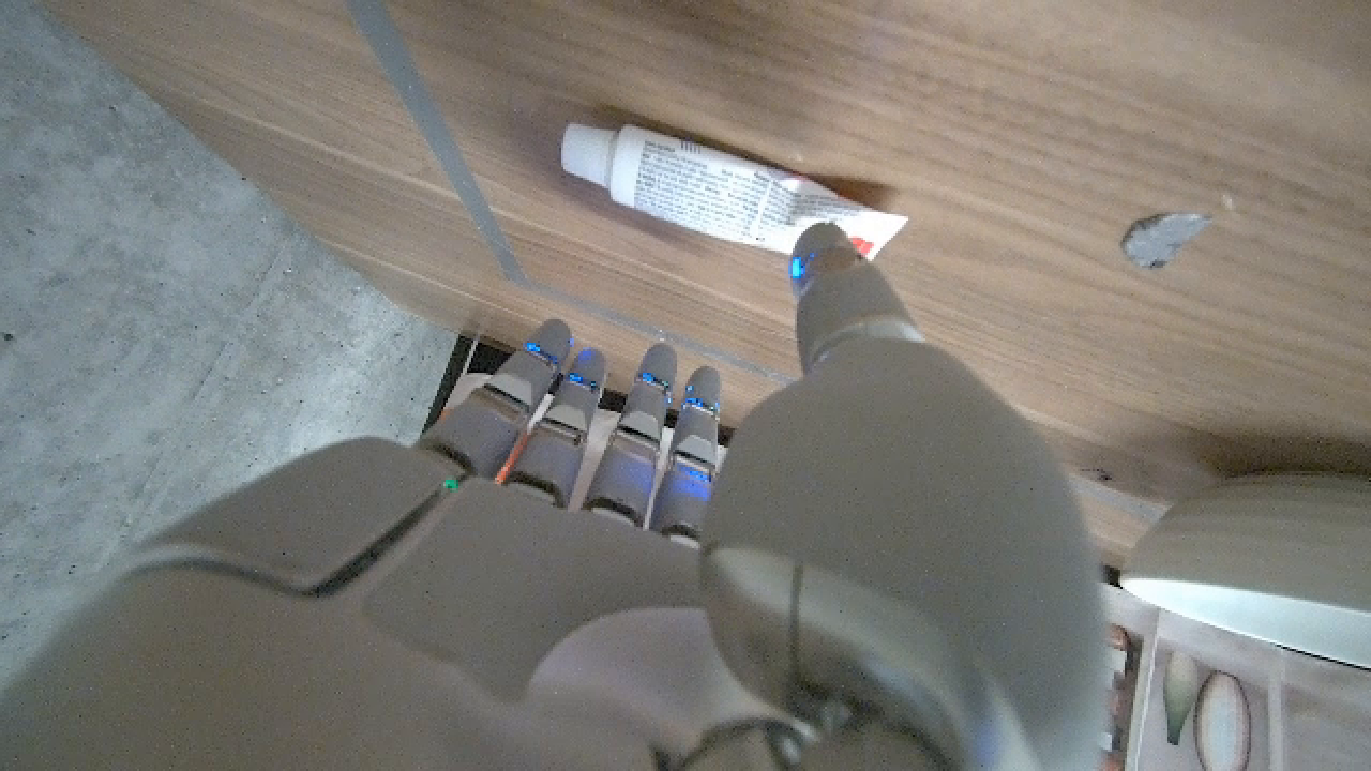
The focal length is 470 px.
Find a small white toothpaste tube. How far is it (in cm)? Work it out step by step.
Location: (716, 191)
Endpoints: (562, 146), (883, 246)
Size in pixels = √((883 - 562)² + (246 - 146)²) = 336 px
Physical size ≈ 11.8 cm
Distance from the camera = focal length × physical size / size in pixels = 470 × 11.8 / 336 = 16.5 cm
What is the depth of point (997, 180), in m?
0.14
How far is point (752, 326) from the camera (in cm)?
28.7
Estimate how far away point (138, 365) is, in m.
0.35
